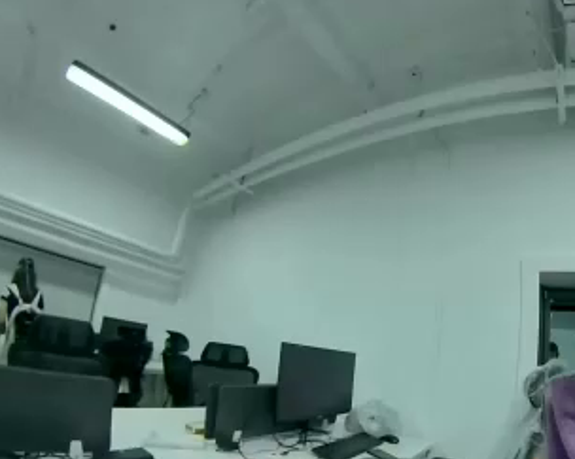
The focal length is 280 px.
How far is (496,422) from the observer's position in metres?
0.958

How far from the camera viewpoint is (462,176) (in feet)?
5.961

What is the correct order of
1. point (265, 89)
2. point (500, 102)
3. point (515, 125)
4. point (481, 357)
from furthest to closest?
point (265, 89)
point (515, 125)
point (500, 102)
point (481, 357)

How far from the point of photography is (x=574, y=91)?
1.208 meters

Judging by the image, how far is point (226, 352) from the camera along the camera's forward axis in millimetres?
2077

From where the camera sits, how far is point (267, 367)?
7.648ft

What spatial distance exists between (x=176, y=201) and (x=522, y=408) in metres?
4.120

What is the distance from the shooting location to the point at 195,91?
295.1cm

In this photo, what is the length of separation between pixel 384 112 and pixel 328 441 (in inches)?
81.78

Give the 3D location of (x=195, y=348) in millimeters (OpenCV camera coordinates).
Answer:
(-1145, 1336, 3271)

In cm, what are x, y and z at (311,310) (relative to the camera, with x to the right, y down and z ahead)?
(17.3, 64.2, 224.8)

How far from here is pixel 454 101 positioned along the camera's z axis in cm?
163.1

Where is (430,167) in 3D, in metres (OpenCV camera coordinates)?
(1.040, -0.526, 2.051)

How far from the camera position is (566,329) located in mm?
1112

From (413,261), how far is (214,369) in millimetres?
1635

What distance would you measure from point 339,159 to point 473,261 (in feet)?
5.613

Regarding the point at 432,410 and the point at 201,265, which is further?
the point at 201,265

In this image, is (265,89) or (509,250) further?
(265,89)

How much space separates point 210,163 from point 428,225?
282.8 cm

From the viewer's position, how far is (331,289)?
7.165 ft

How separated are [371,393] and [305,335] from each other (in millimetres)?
755

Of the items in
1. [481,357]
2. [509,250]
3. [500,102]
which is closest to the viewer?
[481,357]

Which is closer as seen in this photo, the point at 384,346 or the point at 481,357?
the point at 481,357
